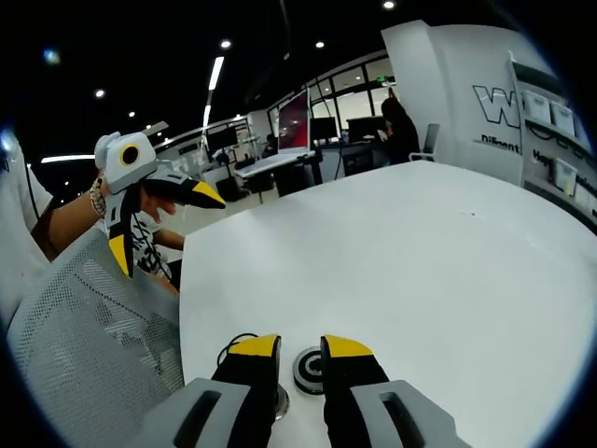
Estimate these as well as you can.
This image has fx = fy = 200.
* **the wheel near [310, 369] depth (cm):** 13.5
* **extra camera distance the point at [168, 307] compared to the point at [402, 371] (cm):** 11.4
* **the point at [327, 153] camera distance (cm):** 180.7
